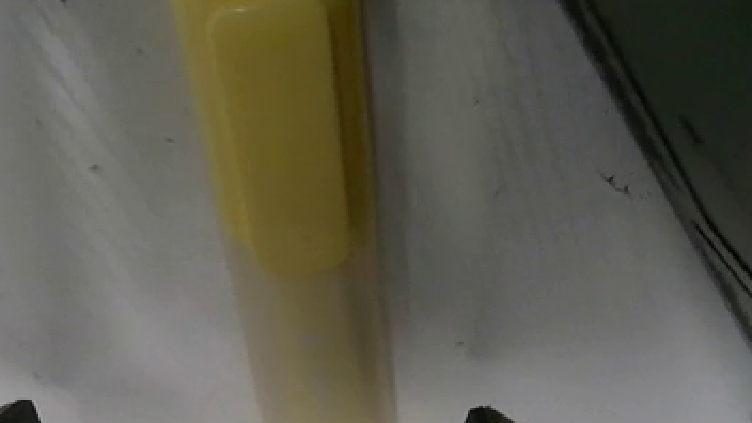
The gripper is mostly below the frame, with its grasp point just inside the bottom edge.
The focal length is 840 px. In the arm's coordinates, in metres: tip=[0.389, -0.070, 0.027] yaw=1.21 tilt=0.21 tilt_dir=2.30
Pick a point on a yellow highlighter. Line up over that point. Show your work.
Yellow highlighter: pixel (289, 210)
Going straight down, the gripper lands at: (245, 370)
Gap right in the image ~ 0.006 m
Gap up in the image ~ 0.045 m
Image right, in the arm's axes = (cos(yaw), sin(yaw)) = (cos(1.21), sin(1.21)) = (0.353, 0.936)
Image up, in the arm's axes = (-sin(yaw), cos(yaw)) = (-0.936, 0.353)
Move = gap right * image right + gap up * image up = 0.006 * (0.353, 0.936) + 0.045 * (-0.936, 0.353) = (-0.040, 0.022) m
Target = tip + move = (0.389, -0.070) + (-0.040, 0.022) = (0.349, -0.048) m
Distance to move = sqrt((-0.040)**2 + 0.022**2) = 0.046 m
Lined up to begin with (within 0.02 m)? 0.046 >= 0.02, so no
